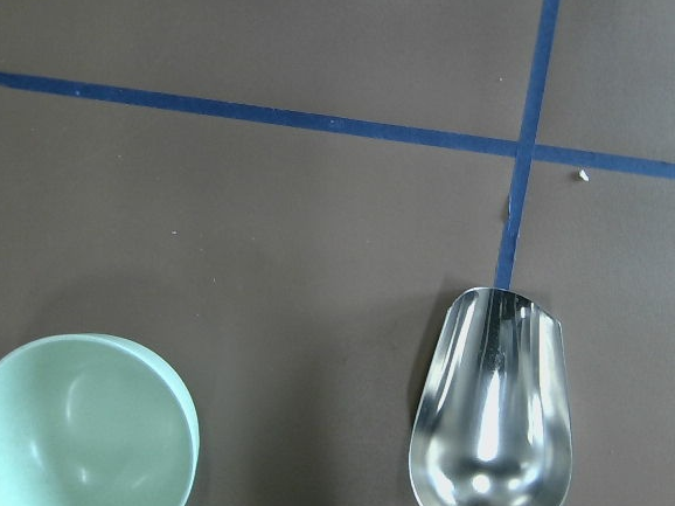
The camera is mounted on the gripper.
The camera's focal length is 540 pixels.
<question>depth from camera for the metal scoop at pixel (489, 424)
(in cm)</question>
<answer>32.7 cm</answer>
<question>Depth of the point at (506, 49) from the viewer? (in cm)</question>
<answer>33.0 cm</answer>
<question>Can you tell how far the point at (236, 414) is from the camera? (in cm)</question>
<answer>36.2 cm</answer>
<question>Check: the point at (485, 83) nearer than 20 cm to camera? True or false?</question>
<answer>false</answer>
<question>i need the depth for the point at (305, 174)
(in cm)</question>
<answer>34.4 cm</answer>
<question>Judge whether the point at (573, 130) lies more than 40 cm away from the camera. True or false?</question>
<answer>false</answer>
